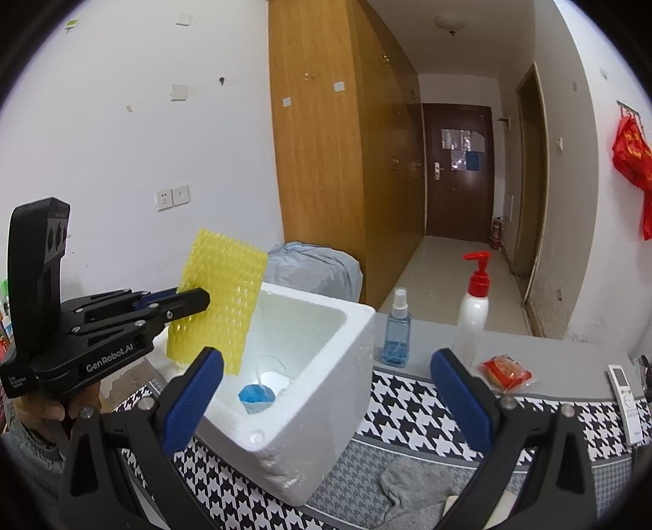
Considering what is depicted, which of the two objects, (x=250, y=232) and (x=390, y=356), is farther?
(x=250, y=232)

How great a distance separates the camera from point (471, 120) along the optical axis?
8.316 ft

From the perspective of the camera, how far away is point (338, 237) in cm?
149.0

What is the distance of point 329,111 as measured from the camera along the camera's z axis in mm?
1169

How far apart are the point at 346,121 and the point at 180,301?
133.5 centimetres

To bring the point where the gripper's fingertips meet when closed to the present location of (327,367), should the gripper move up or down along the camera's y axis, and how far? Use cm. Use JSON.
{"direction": "down", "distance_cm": 2.8}

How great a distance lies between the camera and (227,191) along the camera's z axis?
1202 millimetres

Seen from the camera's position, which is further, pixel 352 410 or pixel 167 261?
pixel 167 261

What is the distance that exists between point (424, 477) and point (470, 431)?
0.21 m

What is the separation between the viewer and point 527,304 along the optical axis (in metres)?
1.55

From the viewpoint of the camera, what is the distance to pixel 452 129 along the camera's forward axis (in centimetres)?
274.4

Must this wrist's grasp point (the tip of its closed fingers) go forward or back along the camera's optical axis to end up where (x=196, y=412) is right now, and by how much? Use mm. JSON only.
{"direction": "back", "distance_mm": 53}

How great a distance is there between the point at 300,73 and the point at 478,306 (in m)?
1.56

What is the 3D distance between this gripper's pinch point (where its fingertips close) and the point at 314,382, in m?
0.04

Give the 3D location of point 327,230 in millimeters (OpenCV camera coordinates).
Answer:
(6, -284, 1509)

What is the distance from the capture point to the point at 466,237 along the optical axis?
10.786 ft

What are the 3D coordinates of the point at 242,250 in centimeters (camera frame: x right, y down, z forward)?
(-7.2, -2.3, 20.5)

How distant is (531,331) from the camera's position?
1338mm

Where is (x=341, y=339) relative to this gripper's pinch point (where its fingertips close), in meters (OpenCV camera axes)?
(0.011, 0.014, 0.070)

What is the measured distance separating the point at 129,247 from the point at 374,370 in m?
1.02

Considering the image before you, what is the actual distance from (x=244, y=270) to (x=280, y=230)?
1.50m

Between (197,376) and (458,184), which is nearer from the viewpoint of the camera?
(197,376)

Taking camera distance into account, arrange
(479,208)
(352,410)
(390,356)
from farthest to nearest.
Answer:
(479,208) > (390,356) > (352,410)

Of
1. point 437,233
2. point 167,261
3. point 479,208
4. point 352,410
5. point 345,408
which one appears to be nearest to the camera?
point 345,408

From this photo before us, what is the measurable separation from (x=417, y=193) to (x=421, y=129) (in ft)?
3.43

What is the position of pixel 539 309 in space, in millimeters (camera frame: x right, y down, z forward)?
(1542, 229, 1301)

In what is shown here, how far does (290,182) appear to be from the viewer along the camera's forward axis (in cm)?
148.8
